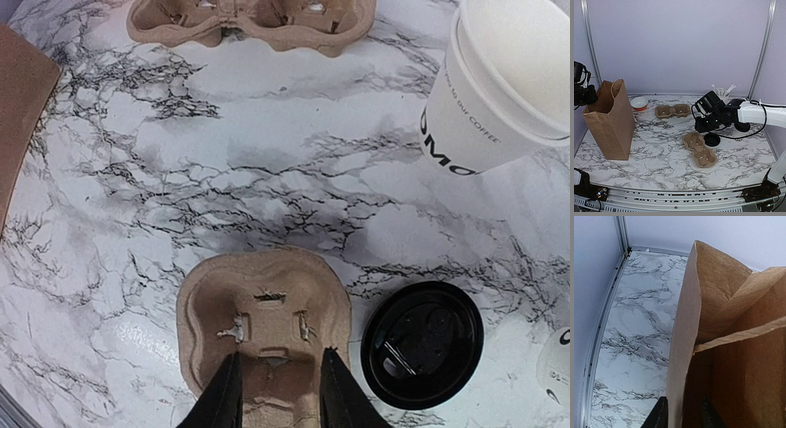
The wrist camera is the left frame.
<question>Lateral shift needed to align the end effector with the brown pulp carrier at pixel (263, 325), in centimetres?</question>
<answer>1.0 centimeters left</answer>
<question>For the white paper cup at pixel (486, 107), what's the left/right correction for the gripper?
Options: 9.0 centimeters right | 9.0 centimeters left</question>
<answer>9.0 centimeters right</answer>
<question>wrist view, fingers at the white paper cup at pixel (486, 107), up or down?
Options: down | up</question>
<answer>up</answer>
<question>How big is the gap between the gripper tips and the black lid at pixel (422, 345)?
Options: 29.9 centimeters | 7.1 centimeters | 14.6 centimeters | 3.4 centimeters</question>
<answer>14.6 centimeters</answer>
<question>If I'm looking through this camera, how far away is the white paper cup at pixel (486, 107)?
Options: 5.7 centimeters | 20.4 centimeters | 38.5 centimeters | 10.8 centimeters</question>
<answer>10.8 centimeters</answer>
<question>If the hand keeps moving straight where it points, how far until the fingertips are level with the brown pulp carrier at pixel (263, 325)?
Options: 4.9 centimeters | 8.9 centimeters</question>
<answer>8.9 centimeters</answer>
